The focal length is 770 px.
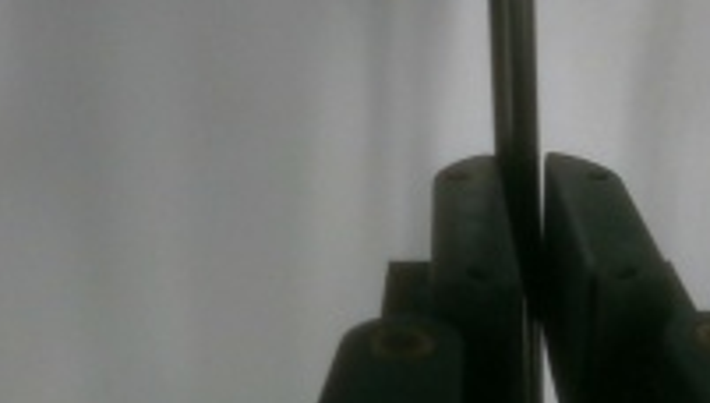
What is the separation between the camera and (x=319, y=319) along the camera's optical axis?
19.5cm

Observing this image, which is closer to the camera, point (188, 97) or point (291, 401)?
point (188, 97)

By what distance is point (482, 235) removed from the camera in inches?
3.11

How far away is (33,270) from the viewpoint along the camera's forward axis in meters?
0.200

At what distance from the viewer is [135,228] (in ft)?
0.632

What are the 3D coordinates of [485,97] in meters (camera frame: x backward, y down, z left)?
(-0.172, -0.024, -0.030)

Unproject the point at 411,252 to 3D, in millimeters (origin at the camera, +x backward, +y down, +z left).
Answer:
(-186, 12, -14)

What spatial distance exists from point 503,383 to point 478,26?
0.364 ft

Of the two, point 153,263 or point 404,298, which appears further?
point 153,263

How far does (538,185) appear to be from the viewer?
97mm

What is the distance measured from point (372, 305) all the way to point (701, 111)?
0.297 ft

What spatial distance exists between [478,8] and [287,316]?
0.088 meters

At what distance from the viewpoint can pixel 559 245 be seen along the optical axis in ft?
0.265

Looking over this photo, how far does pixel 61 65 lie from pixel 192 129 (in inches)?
1.26

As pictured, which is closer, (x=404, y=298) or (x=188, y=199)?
(x=404, y=298)

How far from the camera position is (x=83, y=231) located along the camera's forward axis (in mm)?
195

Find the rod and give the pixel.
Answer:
(513, 61)

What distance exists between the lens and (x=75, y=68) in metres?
0.182
